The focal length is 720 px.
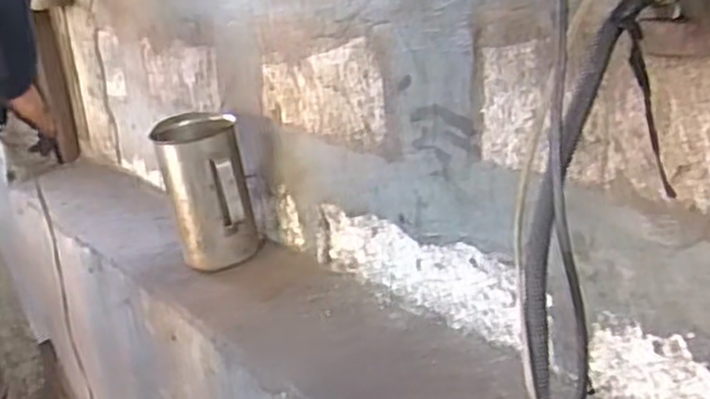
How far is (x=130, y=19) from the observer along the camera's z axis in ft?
4.55

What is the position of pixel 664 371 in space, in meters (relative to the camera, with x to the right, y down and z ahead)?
(0.259, 0.144, 0.600)

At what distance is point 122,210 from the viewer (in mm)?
1412

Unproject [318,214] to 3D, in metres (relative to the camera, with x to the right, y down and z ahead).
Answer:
(-0.050, 0.021, 0.983)

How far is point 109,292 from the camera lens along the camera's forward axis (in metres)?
1.25

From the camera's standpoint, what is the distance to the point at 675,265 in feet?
1.88

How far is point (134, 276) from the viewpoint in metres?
1.12

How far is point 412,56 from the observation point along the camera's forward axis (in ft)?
2.47

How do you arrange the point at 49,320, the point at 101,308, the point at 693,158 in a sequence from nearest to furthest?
the point at 693,158 < the point at 101,308 < the point at 49,320

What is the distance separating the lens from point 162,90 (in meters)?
1.34

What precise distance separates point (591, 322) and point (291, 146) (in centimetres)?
50.5

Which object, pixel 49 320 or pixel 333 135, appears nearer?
pixel 333 135

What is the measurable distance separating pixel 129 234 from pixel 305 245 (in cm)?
42.0

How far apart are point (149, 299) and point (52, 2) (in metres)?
0.89

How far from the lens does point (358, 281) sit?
0.95 meters

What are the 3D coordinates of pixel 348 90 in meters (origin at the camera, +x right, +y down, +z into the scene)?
(-0.007, -0.131, 0.863)

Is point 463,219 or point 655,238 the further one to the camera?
point 463,219

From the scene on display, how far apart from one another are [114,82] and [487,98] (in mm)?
1067

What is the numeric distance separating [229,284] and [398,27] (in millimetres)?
466

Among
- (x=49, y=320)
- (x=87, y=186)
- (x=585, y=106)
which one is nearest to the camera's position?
(x=585, y=106)

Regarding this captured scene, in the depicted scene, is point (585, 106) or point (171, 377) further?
point (171, 377)

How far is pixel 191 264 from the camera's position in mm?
1072

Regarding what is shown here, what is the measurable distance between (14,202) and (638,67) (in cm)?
164.5
